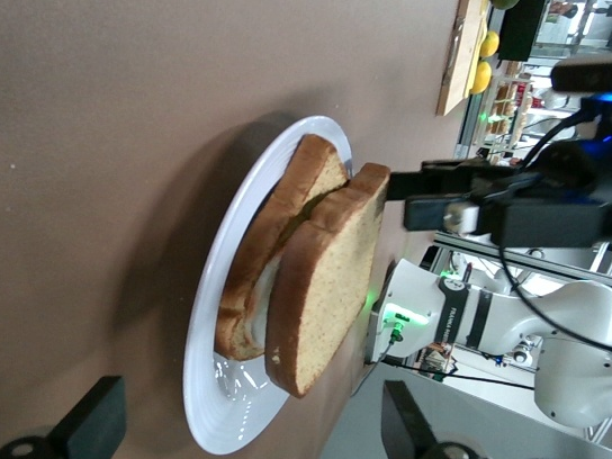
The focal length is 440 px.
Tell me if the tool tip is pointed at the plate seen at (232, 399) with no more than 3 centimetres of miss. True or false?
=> false
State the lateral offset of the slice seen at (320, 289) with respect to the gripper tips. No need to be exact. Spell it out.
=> right three centimetres
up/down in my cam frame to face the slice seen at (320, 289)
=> up
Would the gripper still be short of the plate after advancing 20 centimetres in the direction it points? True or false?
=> false
